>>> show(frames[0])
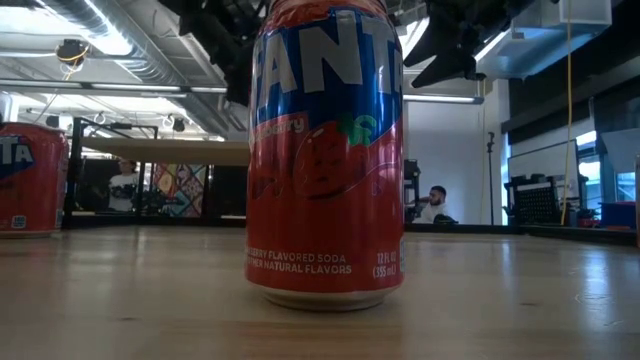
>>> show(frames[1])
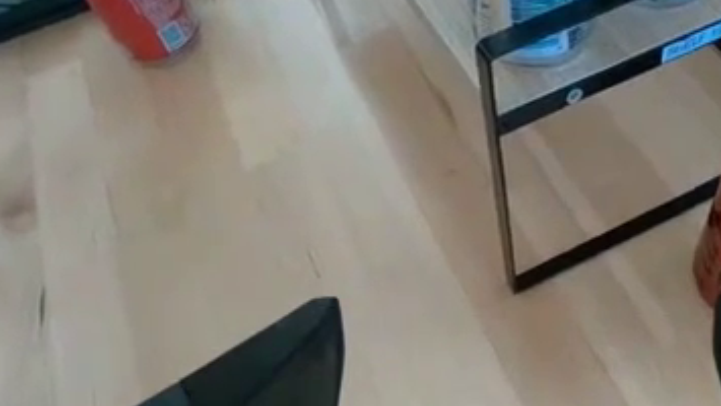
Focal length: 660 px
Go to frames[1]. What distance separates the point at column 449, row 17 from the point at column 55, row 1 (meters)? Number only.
0.447

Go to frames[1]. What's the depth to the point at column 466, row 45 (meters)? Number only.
0.278

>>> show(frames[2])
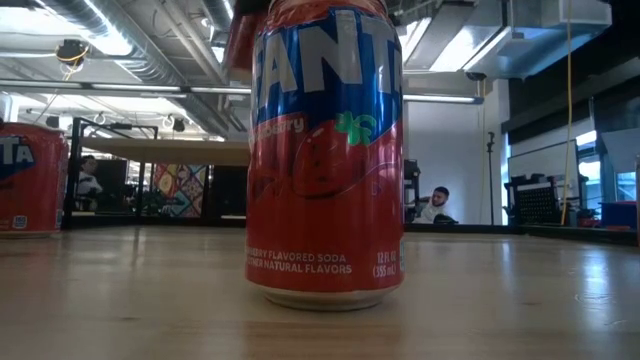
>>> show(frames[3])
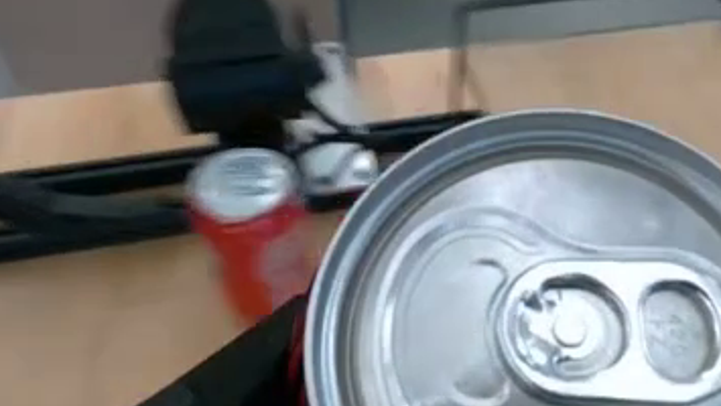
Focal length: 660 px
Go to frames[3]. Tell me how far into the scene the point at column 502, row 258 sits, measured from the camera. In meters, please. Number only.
0.078

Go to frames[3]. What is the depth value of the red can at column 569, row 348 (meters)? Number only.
0.072

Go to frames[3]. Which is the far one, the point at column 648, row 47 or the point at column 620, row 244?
point at column 648, row 47

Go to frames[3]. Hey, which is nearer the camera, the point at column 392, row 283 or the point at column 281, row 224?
point at column 392, row 283

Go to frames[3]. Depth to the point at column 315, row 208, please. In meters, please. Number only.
0.522

